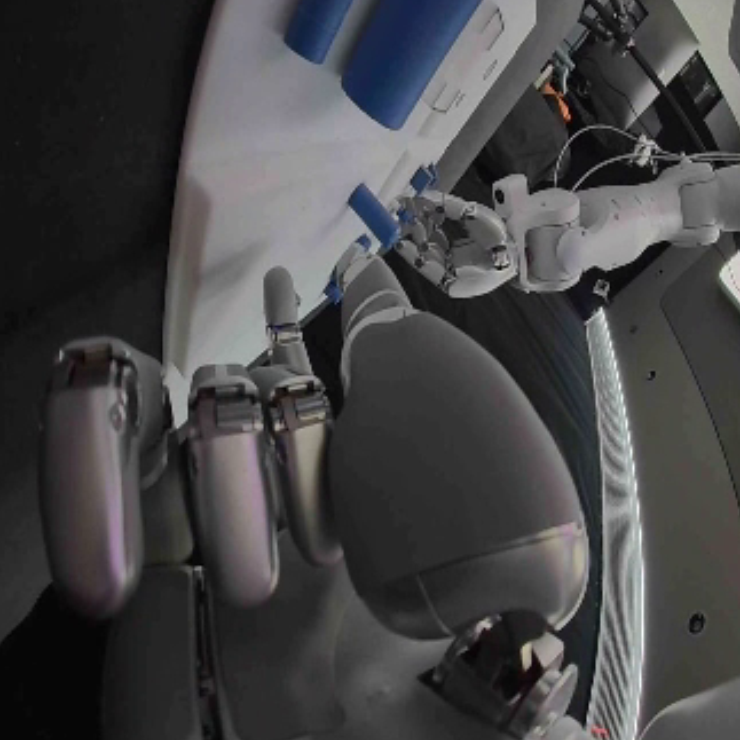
Query: Quick one: depth of the spot at (184,74)? Roughly is fine. Tell me briefly.
Result: 2 inches or so.
Query: Tell me how far into the scene the spot at (450,63) sits, measured from the camera. Roughly is fine. Tell me briefly.
Result: About 6 inches.
Query: What's the camera's distance to the spot at (530,21)? Roughly is fine. Tell me briefly.
Result: About 9 inches from the camera.
Query: camera distance: the spot at (479,14) less than the spot at (347,28)? Write 1 for yes and 0 for no.
Result: 0
Query: What's the depth to the spot at (99,163)? Roughly is fine. Tell me briefly.
Result: I'd say 2 inches.
